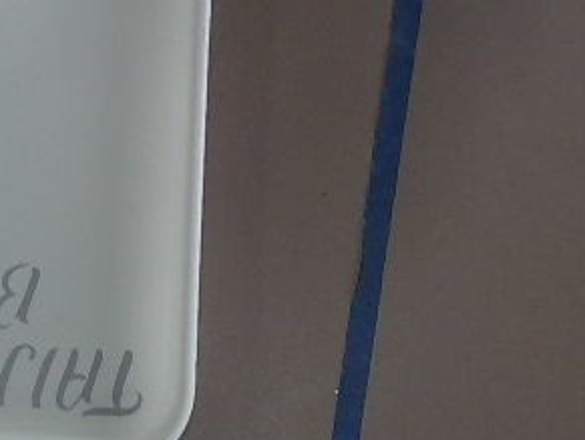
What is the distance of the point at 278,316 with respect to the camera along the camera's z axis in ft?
1.144

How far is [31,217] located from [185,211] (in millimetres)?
57

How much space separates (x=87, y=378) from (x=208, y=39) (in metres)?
0.133

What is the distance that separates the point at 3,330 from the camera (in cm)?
34.0

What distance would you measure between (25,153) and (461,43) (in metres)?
0.163

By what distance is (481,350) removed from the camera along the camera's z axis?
0.356 meters

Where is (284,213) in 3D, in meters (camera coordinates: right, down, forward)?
(-0.003, -0.002, 0.343)

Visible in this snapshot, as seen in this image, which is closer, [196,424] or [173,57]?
[173,57]

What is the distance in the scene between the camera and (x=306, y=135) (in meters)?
0.338

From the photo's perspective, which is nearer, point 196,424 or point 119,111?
point 119,111

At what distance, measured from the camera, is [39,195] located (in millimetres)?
333

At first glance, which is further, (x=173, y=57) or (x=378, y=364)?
(x=378, y=364)

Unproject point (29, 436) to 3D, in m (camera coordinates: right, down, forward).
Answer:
(-0.098, 0.081, 0.347)

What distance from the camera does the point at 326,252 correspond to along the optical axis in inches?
13.62

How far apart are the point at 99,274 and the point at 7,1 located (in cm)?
10.5

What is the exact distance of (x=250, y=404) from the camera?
354 mm

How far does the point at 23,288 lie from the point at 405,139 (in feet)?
0.492

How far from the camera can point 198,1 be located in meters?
0.324

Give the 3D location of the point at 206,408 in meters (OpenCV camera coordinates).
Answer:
(-0.033, 0.070, 0.352)

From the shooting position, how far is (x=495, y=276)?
35.2 cm

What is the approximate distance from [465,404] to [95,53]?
0.188 metres
